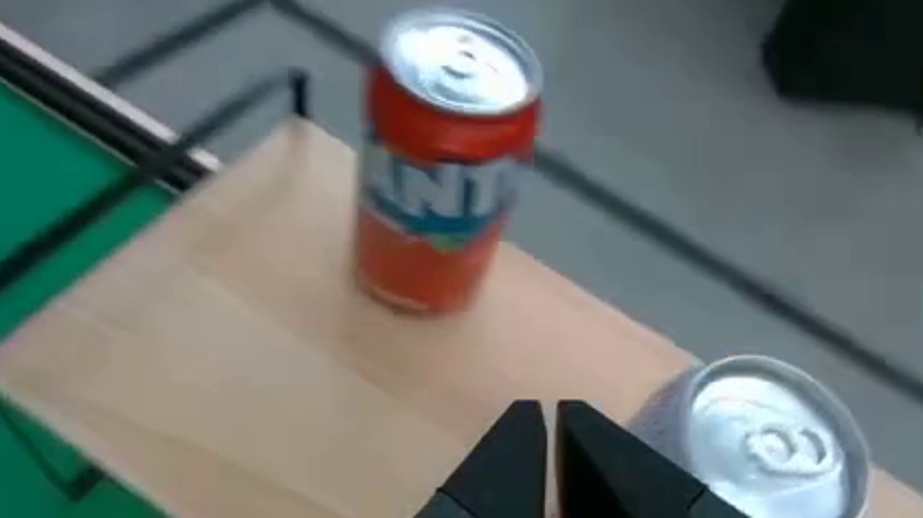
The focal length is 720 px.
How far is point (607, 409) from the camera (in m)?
0.326
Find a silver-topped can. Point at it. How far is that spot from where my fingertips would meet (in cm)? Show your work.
Where the fingertips would meet: pixel (563, 437), depth ~ 10.9 cm
Silver-topped can: pixel (759, 459), depth ~ 18.9 cm
Ahead = object depth - fingertip depth = 18.9 - 10.9 = 8.0 cm
Right of the fingertips ~ 6.0 cm
Down from the fingertips ~ 2.0 cm
Straight-line distance = sqrt(ahead**2 + right**2 + down**2) = sqrt(8.0**2 + 6.0**2 + 2.0**2) = 10.2 cm
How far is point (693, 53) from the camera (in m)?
2.238
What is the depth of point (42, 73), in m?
0.536
